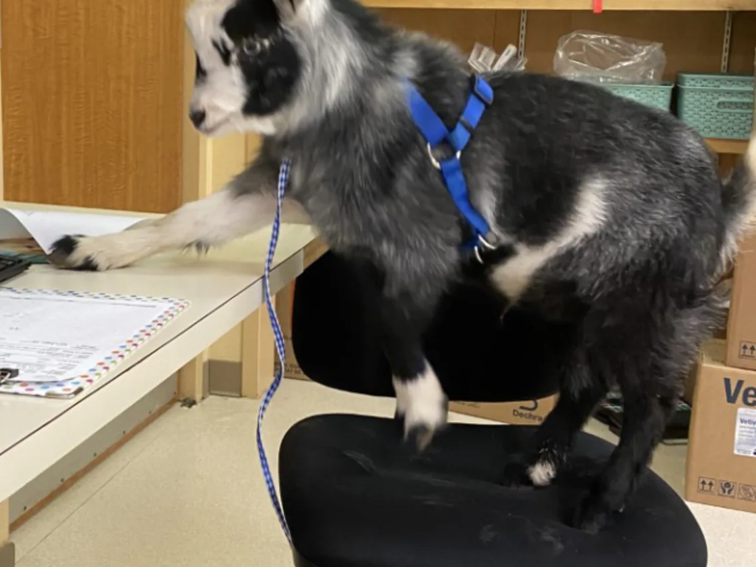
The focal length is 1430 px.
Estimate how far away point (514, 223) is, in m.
1.500
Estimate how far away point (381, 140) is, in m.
1.443
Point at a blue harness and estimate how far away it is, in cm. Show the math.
Location: (457, 145)
Endpoints: (409, 82), (480, 261)
Span in the image = √((480 - 409)² + (261 - 82)²) = 193 px
True span ≈ 19.6 cm
Distance from the camera = focal length · true span / span in the image = 1430 · 19.6 / 193 = 145.2 cm
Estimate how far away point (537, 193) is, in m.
1.492
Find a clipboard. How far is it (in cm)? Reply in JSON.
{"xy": [1, 334], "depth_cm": 131.8}
